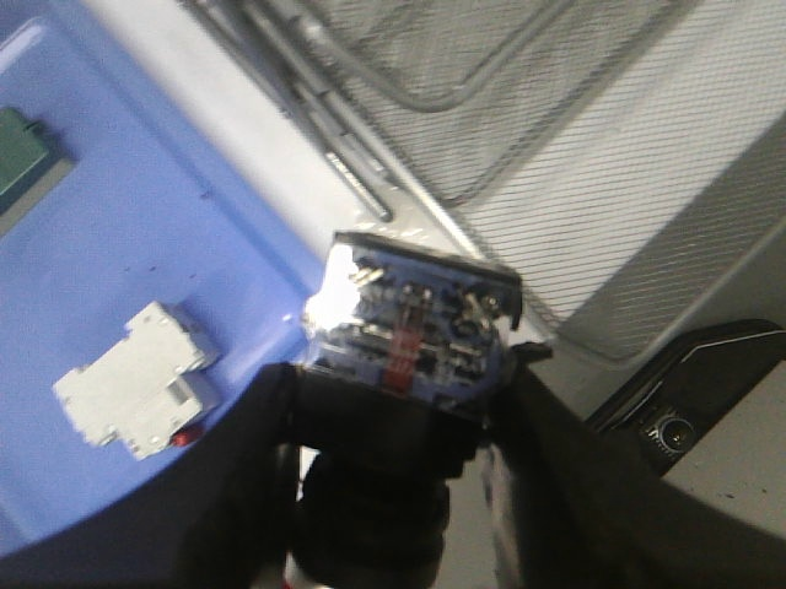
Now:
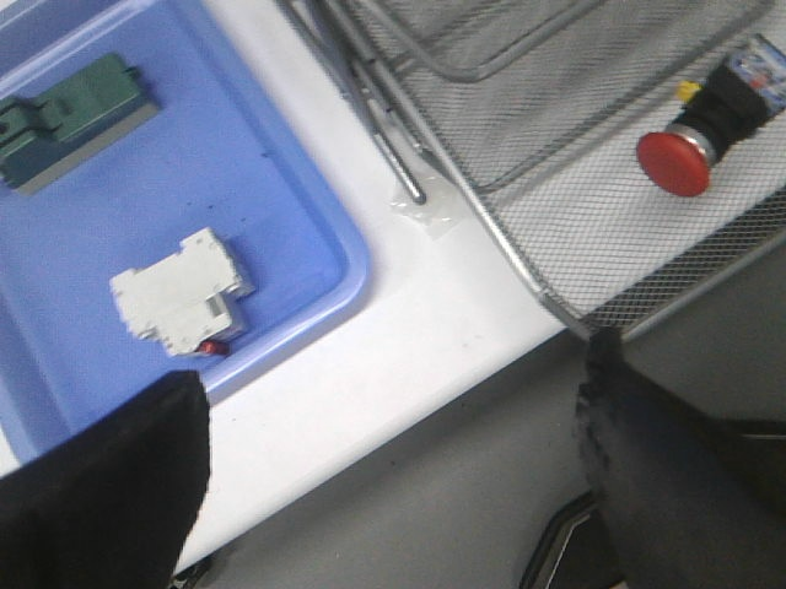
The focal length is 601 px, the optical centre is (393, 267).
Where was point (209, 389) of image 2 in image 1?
hidden
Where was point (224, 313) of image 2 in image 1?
[191, 398]
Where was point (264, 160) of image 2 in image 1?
[204, 201]
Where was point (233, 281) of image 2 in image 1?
[195, 358]
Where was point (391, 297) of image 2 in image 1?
hidden
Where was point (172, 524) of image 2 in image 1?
on the gripper
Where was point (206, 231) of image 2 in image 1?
[153, 305]
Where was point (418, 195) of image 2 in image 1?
[384, 213]
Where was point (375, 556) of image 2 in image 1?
hidden
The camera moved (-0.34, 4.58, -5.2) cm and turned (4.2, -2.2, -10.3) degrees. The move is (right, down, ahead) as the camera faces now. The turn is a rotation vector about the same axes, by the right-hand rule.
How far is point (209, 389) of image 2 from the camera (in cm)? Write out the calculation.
Match in image 1: hidden, so can't triangulate
Depth by eye ≈ 37.9 cm
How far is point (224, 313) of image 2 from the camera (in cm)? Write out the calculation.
Match in image 1: (191, 398)
Lens distortion: small
Without the rotation = (191, 398) rotated by (-4.2, 2.2, 10.3) degrees = (189, 406)
Shift in y = 406 − 313 = 93 px
Pixels from centre = 406 − 267 = 139 px
Depth = (focal length × move down − pixels from centre × move ahead) ÷ shift = (601 × 4.58 − 139 × (-5.2)) ÷ 93 = (2752.58 − (-722.8)) ÷ 93 = 3475.38 ÷ 93 = 37.4 cm
